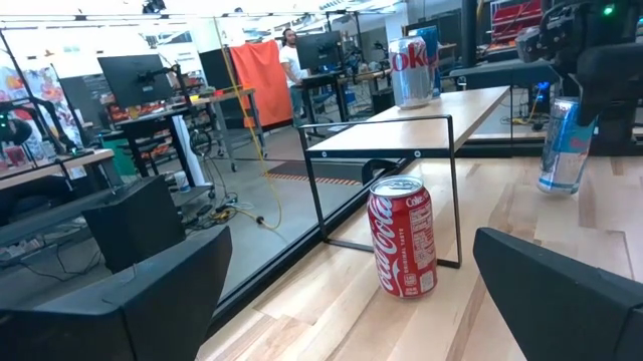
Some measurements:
- the Coca-Cola can near (400, 212) left or right of hand: Right
- fingertip plane to the Coca-Cola can near (400, 212): 19 cm
